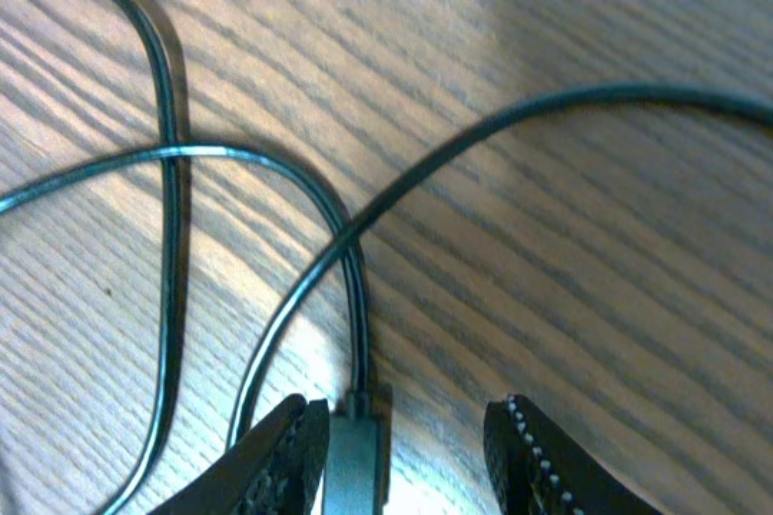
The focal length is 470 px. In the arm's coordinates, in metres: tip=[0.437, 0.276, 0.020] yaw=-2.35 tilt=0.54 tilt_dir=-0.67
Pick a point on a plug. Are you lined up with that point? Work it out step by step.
Plug: pixel (357, 457)
Going straight down, the gripper lands at: (410, 394)
Gap right in the image ≈ -0.013 m
Gap up in the image ≈ -0.014 m
Image right, in the arm's axes = (cos(yaw), sin(yaw)) = (cos(-2.35), sin(-2.35)) = (-0.703, -0.711)
Image up, in the arm's axes = (-sin(yaw), cos(yaw)) = (0.711, -0.703)
Move = gap right · image right + gap up · image up = -0.013 · (-0.703, -0.711) + (-0.014) · (0.711, -0.703) = (-0.001, 0.019) m
Target = tip + move = (0.437, 0.276) + (-0.001, 0.019) = (0.436, 0.295) m
Distance to move = √((-0.001)² + 0.019²) = 0.019 m
Lined up (within 0.02 m)? 0.019 < 0.02, so yes
